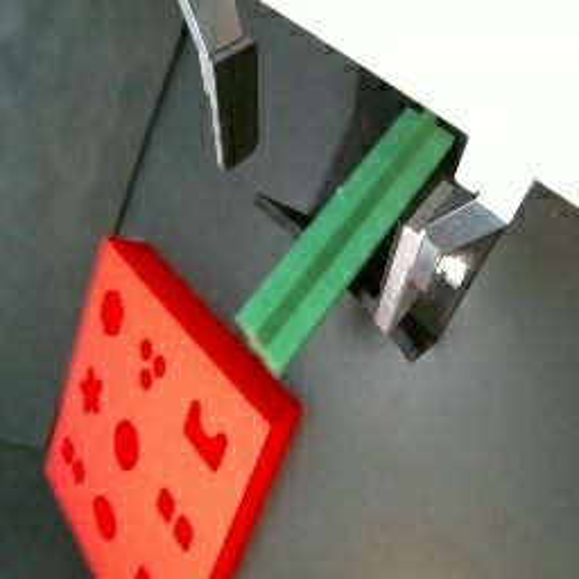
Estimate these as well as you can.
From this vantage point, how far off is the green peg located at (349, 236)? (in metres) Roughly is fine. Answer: 0.20
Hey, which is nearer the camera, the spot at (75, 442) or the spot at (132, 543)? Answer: spot at (132, 543)
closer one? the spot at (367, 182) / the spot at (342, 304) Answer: spot at (367, 182)
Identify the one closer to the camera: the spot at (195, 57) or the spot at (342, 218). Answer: spot at (342, 218)
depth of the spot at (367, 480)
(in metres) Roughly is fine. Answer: 0.26
